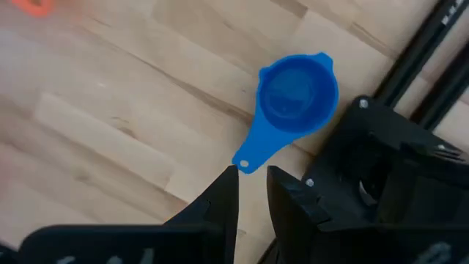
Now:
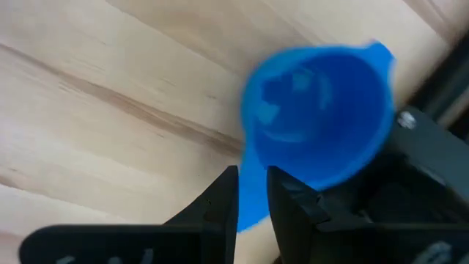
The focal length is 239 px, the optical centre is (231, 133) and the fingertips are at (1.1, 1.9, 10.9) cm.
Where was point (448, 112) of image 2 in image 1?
[397, 100]
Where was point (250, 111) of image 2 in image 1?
[261, 97]
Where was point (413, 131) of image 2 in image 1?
[367, 109]
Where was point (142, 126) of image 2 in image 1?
[206, 107]
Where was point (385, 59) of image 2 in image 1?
[328, 62]
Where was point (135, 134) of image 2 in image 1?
[201, 112]
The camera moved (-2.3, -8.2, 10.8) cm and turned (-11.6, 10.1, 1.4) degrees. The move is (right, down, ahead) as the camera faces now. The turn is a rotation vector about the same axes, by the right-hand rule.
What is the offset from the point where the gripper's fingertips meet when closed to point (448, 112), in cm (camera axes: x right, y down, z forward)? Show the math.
Same point in image 1: (397, 100)
Lens distortion: small
With the camera's turn undone = (397, 100) rotated by (11.6, -10.1, -1.4) degrees = (346, 51)
Parallax in x = 346 - 448 = -102 px
Pixels from centre = 346 - 231 = 115 px
Depth = (focal length · move right - pixels from centre · move ahead) / parallax = (239 · (-2.3) - 115 · 10.8) / (-102) = (-549.7 - 1242) / (-102) = -1791.7 / (-102) = 17.6 cm
Right of the camera = (x - centre x) · depth / focal length = (448 - 231) · 17.6 / 239 = 16.0 cm
Down from the camera = (y - centre y) · depth / focal length = (112 - 133) · 17.6 / 239 = -1.5 cm
Offset = (right, down, depth) - fingertips = (16.0, -1.5, 17.6) - (1.1, 1.9, 10.9) = (14.9, -3.4, 6.7) cm
Would closing now pinch that exact spot? no
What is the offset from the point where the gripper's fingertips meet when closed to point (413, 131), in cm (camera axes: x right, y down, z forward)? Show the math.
Same point in image 1: (367, 109)
Lens distortion: small
With the camera's turn undone = (367, 109) rotated by (11.6, -10.1, -1.4) degrees = (319, 60)
Parallax in x = 319 - 413 = -94 px
Pixels from centre = 319 - 231 = 88 px
Depth = (focal length · move right - pixels from centre · move ahead) / parallax = (239 · (-2.3) - 88 · 10.8) / (-94) = (-549.7 - 950.4) / (-94) = -1500.1 / (-94) = 16.0 cm
Right of the camera = (x - centre x) · depth / focal length = (413 - 231) · 16.0 / 239 = 12.2 cm
Down from the camera = (y - centre y) · depth / focal length = (131 - 133) · 16.0 / 239 = -0.1 cm
Offset = (right, down, depth) - fingertips = (12.2, -0.1, 16.0) - (1.1, 1.9, 10.9) = (11.1, -2.0, 5.1) cm
Would closing now pinch that exact spot? no
